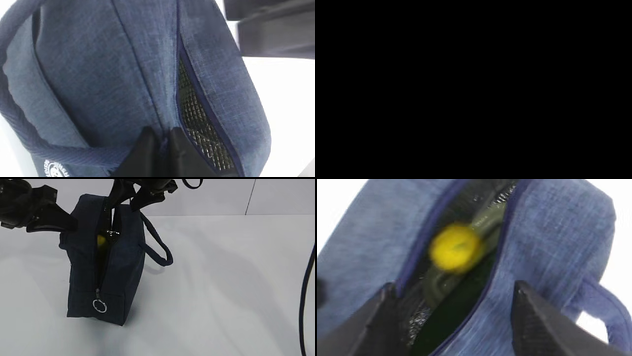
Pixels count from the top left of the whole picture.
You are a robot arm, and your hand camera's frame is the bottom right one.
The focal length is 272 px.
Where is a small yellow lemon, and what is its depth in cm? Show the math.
Pixel: (454, 247)
Opposite edges: (438, 267), (474, 232)
Size in the image = √((474 − 438)² + (267 − 232)²) = 50 px
Physical size ≈ 2.9 cm
Depth = focal length × physical size ÷ size in the image = 272 × 2.9 ÷ 50 = 15.8 cm
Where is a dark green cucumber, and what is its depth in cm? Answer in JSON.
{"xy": [489, 220], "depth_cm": 15.6}
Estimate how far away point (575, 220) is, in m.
0.128
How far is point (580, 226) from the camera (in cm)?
12.7
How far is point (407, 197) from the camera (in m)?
0.143
